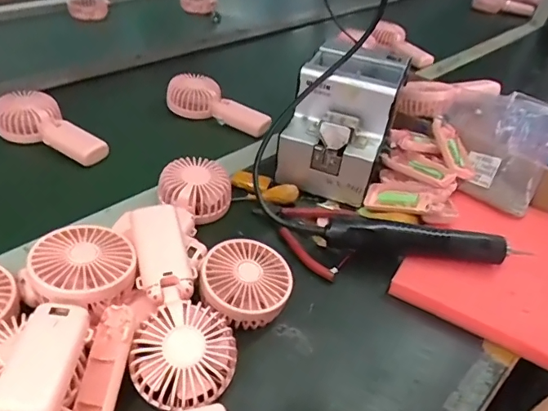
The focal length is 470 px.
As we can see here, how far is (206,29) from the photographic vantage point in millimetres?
1209

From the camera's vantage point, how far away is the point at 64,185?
2.511 ft

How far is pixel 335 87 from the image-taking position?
582 mm

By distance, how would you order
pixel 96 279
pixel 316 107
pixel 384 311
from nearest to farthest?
1. pixel 96 279
2. pixel 384 311
3. pixel 316 107

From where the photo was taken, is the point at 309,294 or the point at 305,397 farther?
the point at 309,294

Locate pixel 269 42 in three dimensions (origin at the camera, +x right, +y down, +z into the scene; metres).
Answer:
(-0.011, -0.362, 1.059)

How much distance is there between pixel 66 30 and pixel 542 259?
105.1 centimetres

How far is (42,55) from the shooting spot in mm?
1098

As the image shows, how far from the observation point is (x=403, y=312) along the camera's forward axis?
483 millimetres

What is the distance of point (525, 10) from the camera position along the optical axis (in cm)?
132.9

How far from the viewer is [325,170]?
590mm

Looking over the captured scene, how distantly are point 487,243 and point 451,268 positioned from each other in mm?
46

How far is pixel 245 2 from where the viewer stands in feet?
5.209

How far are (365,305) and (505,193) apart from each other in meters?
0.287

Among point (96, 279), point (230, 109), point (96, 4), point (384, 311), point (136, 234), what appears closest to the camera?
point (96, 279)

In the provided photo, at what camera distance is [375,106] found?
576mm

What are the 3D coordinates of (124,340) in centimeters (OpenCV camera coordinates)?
(-11.7, 10.6, 36.2)

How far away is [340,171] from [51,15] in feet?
2.692

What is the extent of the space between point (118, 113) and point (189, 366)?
66.7cm

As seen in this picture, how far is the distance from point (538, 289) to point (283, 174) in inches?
13.01

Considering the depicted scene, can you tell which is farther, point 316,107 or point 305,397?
point 316,107

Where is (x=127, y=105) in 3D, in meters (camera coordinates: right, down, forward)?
(-0.280, -0.190, 0.905)

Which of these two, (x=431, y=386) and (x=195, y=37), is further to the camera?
(x=195, y=37)
